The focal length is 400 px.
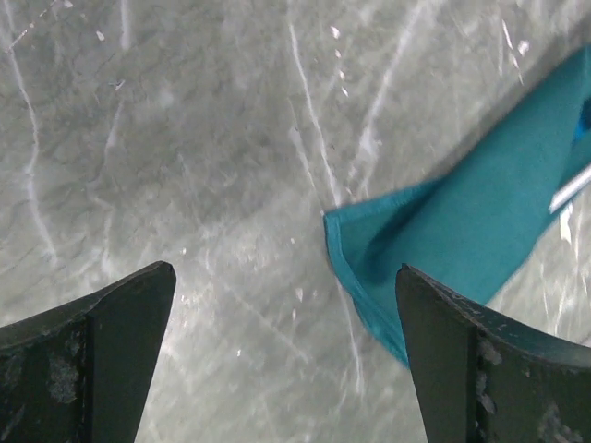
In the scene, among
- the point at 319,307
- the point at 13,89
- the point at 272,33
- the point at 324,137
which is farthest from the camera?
the point at 319,307

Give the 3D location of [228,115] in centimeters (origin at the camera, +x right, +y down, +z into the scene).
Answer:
(-3.3, -5.2, 19.8)

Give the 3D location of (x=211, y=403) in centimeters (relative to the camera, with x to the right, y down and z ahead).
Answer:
(-4.9, 10.7, 23.3)

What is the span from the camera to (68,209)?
0.184 meters

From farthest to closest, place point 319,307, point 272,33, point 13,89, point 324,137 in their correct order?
1. point 319,307
2. point 324,137
3. point 272,33
4. point 13,89

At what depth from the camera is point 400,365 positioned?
27.5 centimetres

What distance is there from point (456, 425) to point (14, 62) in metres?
0.204

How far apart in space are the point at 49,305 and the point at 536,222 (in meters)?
0.275

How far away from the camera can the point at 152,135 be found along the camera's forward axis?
7.41 inches

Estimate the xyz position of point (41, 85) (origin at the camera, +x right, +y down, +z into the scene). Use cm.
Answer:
(-10.8, -5.8, 16.9)

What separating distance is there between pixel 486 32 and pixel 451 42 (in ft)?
0.084

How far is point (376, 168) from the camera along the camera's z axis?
23.2 cm

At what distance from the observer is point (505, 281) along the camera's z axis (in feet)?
0.822

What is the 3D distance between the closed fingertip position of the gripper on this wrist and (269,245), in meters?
0.073

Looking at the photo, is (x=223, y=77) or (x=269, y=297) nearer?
(x=223, y=77)

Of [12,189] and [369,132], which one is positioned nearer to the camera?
[12,189]

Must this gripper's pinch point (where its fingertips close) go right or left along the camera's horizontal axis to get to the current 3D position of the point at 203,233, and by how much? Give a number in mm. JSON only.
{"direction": "left", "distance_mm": 43}

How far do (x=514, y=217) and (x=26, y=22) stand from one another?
266 millimetres

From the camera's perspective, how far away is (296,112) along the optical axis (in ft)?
0.684

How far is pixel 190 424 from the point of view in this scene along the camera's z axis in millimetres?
232

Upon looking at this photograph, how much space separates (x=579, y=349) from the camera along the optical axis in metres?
0.075

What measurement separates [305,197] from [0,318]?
0.159 m

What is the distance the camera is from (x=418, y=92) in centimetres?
22.9

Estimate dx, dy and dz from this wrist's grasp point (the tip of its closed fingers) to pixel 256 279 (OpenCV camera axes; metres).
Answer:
(-0.017, 0.014, 0.074)

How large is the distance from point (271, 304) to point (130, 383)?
0.122 metres

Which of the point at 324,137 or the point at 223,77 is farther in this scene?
the point at 324,137

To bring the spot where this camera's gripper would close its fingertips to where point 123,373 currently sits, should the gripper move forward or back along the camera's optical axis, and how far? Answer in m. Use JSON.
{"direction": "back", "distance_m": 0.041}
